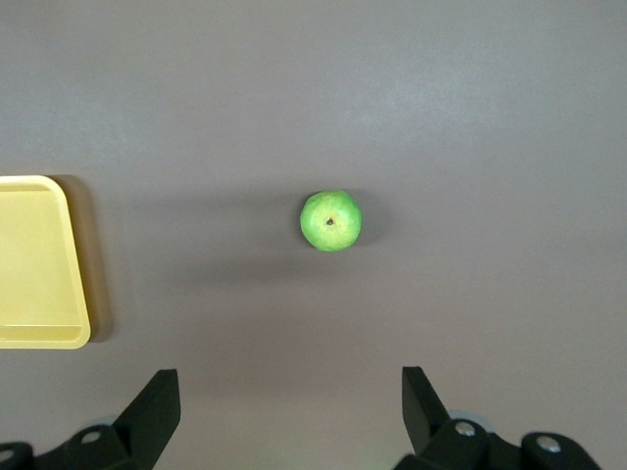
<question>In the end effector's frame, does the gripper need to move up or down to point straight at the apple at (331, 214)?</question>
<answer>up</answer>
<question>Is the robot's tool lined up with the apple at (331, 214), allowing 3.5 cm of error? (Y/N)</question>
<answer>N</answer>
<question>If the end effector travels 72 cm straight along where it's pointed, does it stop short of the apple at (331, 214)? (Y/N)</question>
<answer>N</answer>
